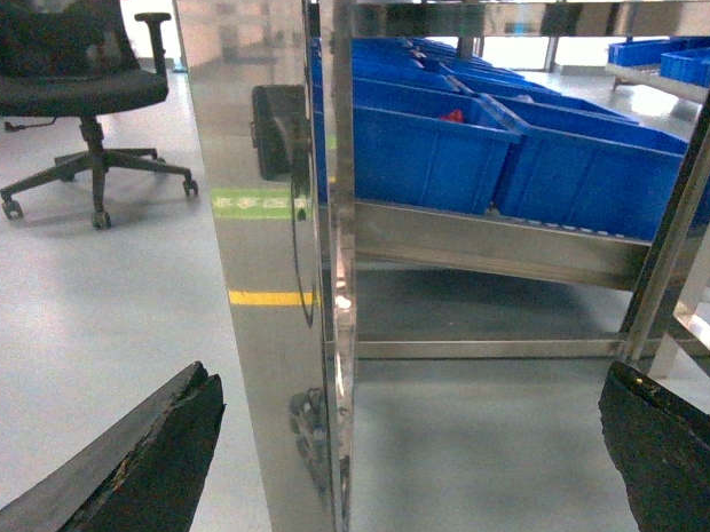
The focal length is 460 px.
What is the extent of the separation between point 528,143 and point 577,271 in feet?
0.891

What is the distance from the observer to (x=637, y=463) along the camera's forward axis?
0.281ft

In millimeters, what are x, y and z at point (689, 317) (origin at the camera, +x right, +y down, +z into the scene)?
(569, 88, 759)

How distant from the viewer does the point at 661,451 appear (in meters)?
0.078

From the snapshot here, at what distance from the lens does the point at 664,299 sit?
78.2cm

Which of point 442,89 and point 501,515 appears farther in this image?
point 442,89

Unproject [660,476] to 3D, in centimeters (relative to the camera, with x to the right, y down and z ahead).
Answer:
(5.5, 3.8, 7.9)

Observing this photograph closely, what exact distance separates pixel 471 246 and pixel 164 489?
81.7cm

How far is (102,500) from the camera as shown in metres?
0.063

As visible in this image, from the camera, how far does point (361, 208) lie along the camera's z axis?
0.815 meters

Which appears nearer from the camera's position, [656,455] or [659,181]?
[656,455]

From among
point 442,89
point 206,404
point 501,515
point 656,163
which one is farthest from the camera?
point 442,89

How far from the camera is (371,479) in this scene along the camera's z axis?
70.9cm

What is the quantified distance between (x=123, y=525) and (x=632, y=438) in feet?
0.294

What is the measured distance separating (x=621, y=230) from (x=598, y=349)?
24.3 centimetres

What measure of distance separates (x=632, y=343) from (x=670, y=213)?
10.66 inches

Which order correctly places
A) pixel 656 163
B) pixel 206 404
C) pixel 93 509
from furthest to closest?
pixel 656 163
pixel 206 404
pixel 93 509

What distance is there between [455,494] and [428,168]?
0.544 m

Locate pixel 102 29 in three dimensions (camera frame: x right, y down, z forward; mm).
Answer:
(-916, -862, 1709)

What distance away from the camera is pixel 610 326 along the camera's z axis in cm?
106.6

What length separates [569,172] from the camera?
830mm

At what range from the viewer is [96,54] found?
1.727 m

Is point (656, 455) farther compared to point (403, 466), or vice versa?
point (403, 466)
